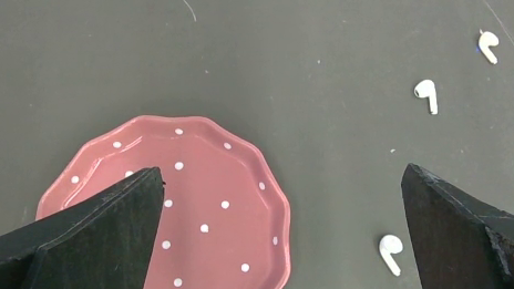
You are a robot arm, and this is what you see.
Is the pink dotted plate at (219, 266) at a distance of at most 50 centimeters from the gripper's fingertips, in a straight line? Yes.
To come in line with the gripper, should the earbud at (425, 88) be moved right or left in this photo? left
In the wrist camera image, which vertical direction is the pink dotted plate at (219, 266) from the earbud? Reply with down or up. down
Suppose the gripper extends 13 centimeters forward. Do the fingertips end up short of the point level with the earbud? Yes.
